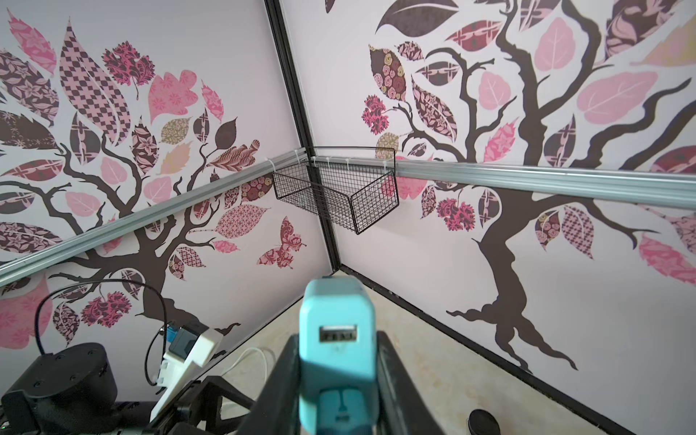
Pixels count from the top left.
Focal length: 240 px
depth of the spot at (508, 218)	464 mm
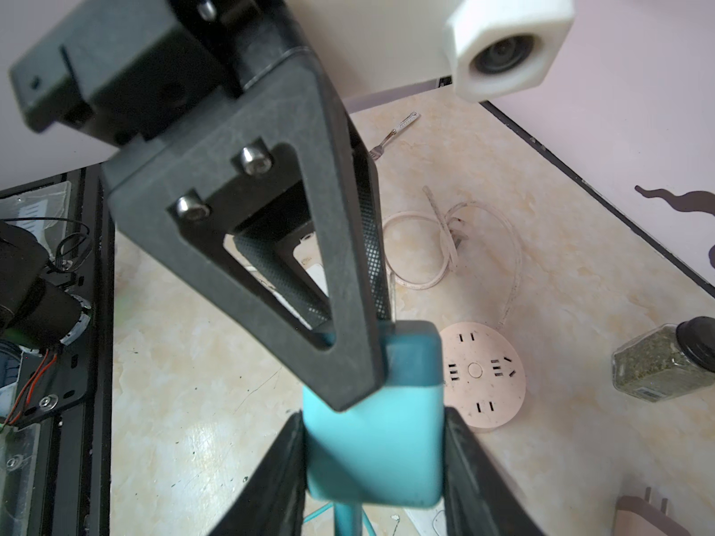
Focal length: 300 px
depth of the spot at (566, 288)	383 mm
